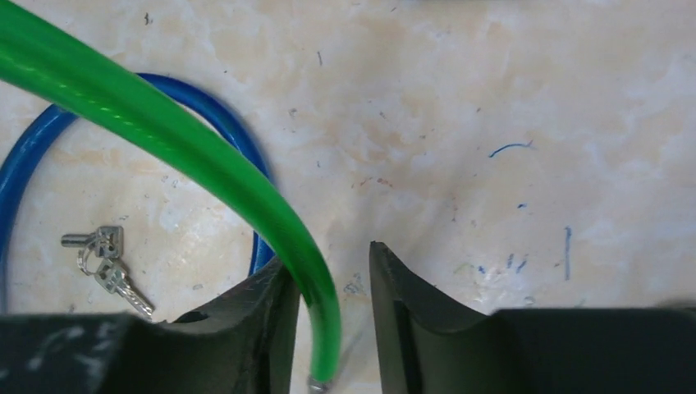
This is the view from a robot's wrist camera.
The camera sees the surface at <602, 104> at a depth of 161 mm.
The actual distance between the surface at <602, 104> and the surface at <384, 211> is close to 111 mm.
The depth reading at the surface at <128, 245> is 202 mm.
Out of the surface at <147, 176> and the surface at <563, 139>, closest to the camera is the surface at <563, 139>.
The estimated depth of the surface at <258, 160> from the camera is 182 mm.
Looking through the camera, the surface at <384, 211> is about 177 mm away.
